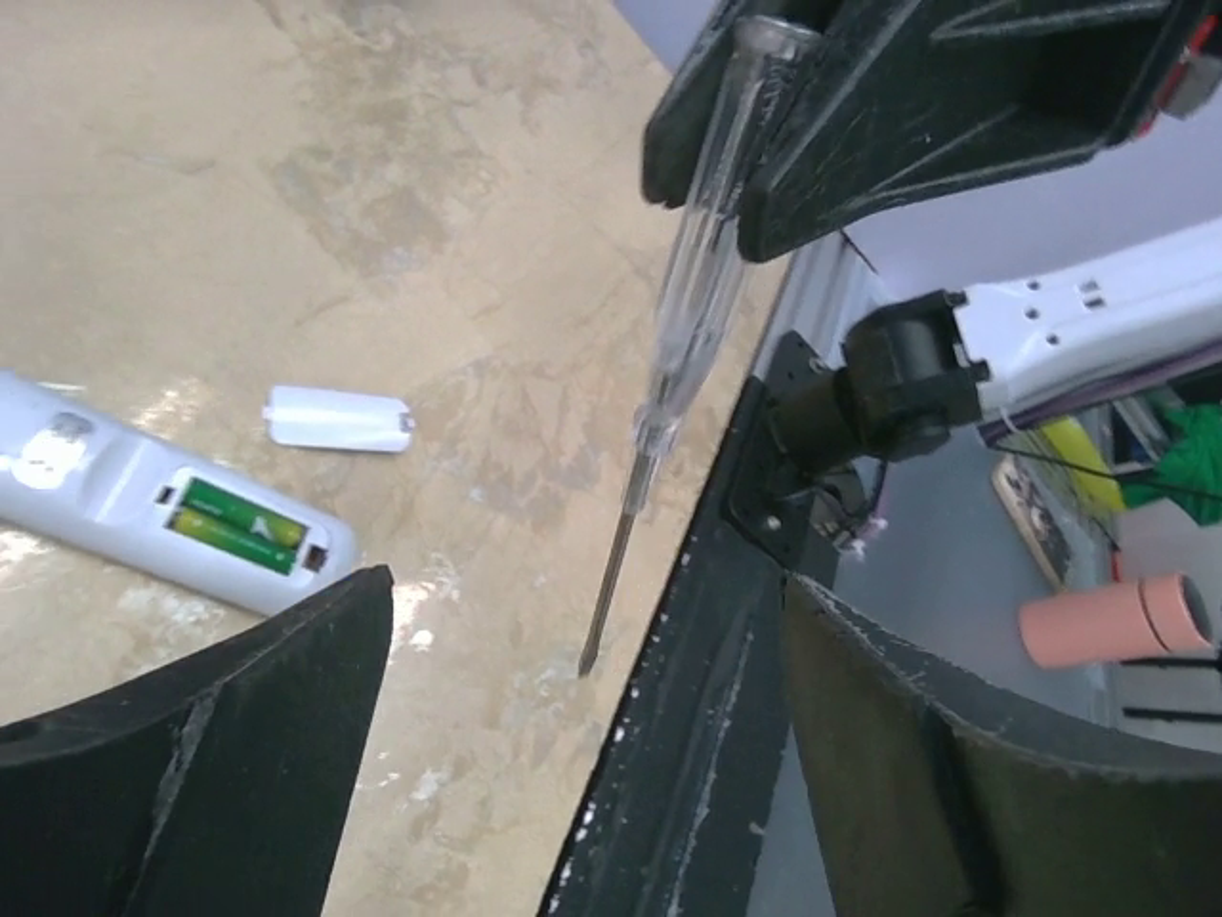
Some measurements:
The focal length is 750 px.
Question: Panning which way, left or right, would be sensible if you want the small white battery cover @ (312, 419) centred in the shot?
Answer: left

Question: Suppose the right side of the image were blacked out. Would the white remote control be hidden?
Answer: no

